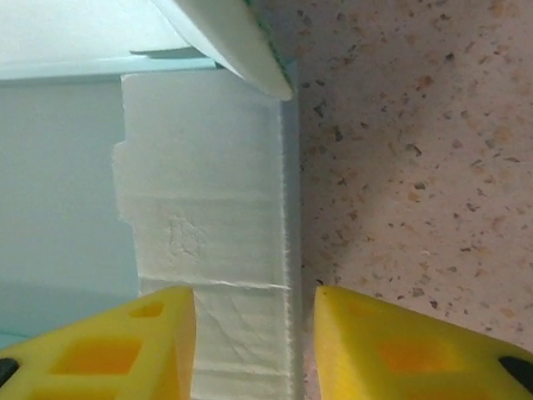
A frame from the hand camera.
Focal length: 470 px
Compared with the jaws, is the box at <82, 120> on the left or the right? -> left
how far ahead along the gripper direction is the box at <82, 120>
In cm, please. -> 7.7
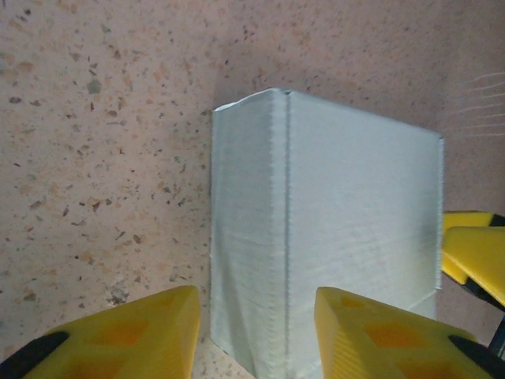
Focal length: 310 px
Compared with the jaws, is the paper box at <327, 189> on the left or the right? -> right
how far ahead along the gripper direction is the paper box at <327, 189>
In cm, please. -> 3.9
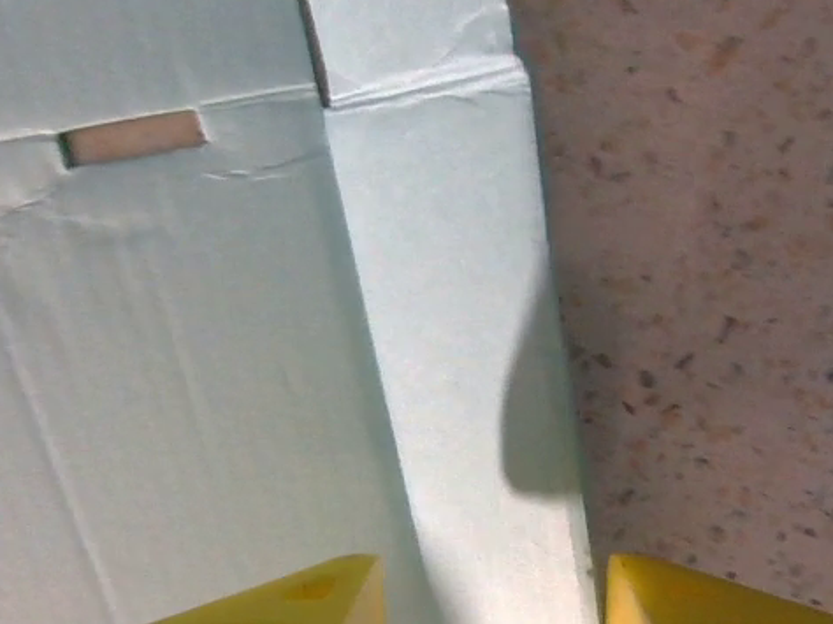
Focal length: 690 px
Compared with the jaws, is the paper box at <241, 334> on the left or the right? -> left
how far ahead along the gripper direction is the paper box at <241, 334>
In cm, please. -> 2.9
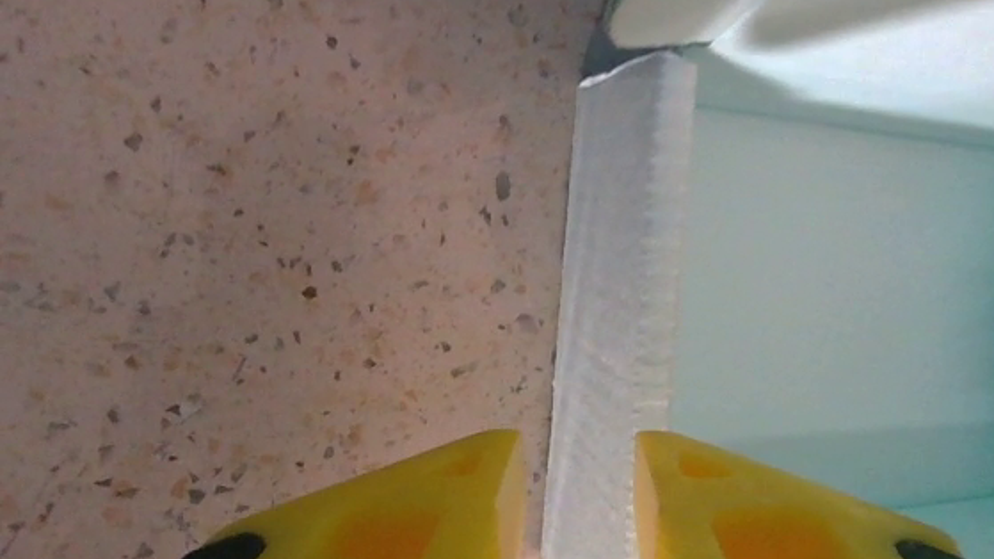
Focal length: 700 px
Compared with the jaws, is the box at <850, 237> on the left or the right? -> right
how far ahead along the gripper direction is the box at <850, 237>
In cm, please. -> 8.4
